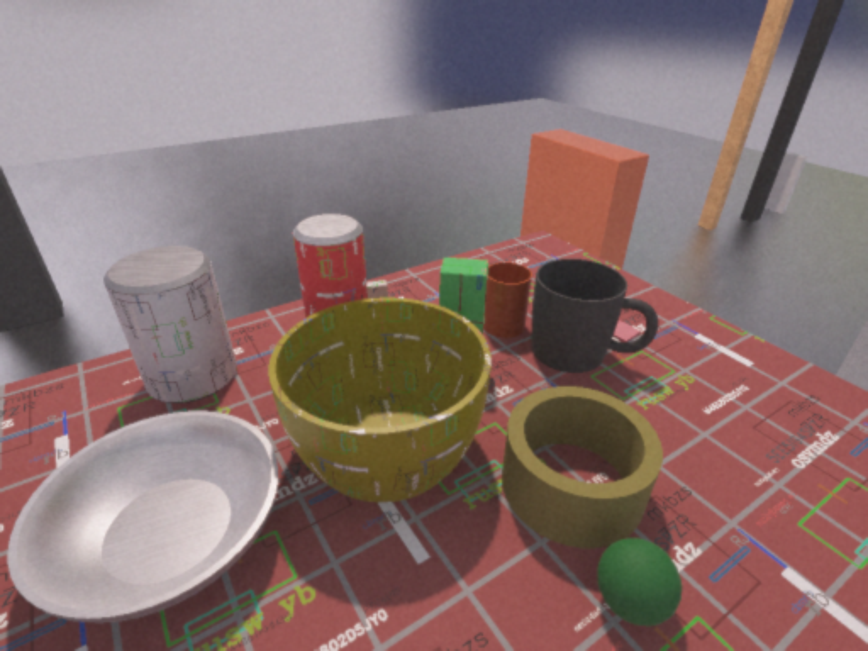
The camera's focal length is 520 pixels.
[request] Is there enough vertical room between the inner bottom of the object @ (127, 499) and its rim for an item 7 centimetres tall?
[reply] No.
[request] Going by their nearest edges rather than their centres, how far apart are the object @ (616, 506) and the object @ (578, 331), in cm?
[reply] Roughly 7 centimetres.
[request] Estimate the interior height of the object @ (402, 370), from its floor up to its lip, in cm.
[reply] Roughly 8 centimetres.
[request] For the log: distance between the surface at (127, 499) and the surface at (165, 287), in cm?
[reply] Roughly 14 centimetres.
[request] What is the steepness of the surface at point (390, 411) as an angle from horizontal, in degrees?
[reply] Roughly 0 deg.
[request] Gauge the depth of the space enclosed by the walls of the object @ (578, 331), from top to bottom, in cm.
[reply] Roughly 7 centimetres.
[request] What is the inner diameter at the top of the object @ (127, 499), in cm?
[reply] Roughly 13 centimetres.
